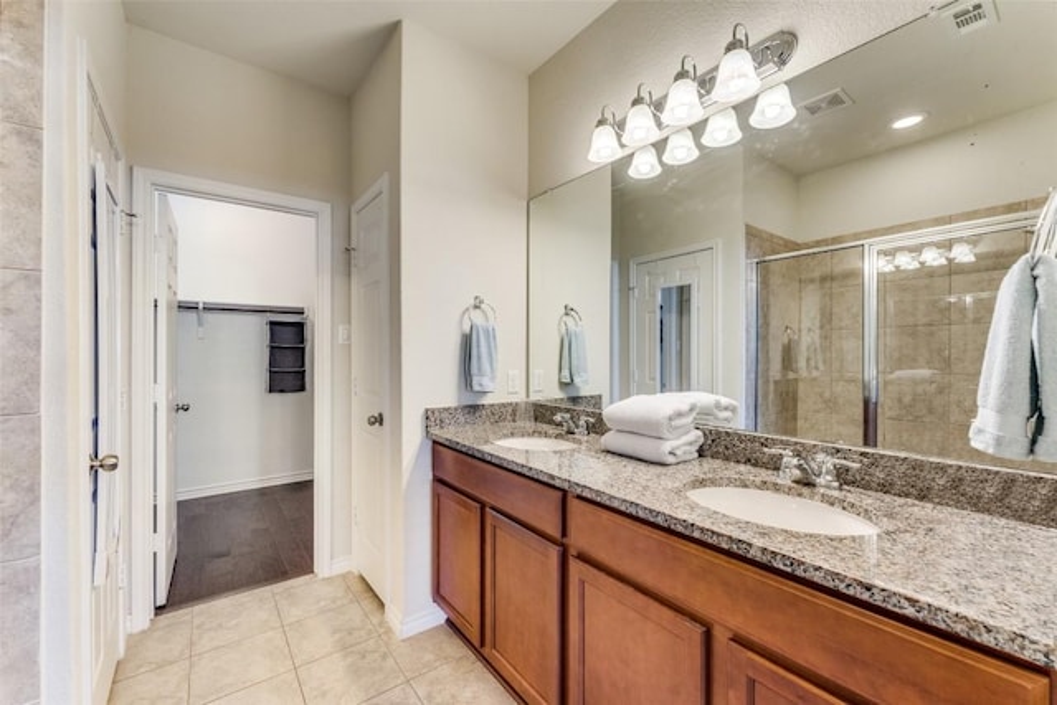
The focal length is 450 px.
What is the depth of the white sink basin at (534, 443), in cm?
190.3
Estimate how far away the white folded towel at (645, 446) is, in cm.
145.8
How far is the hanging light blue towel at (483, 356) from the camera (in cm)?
205.1
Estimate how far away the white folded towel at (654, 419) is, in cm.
146.0
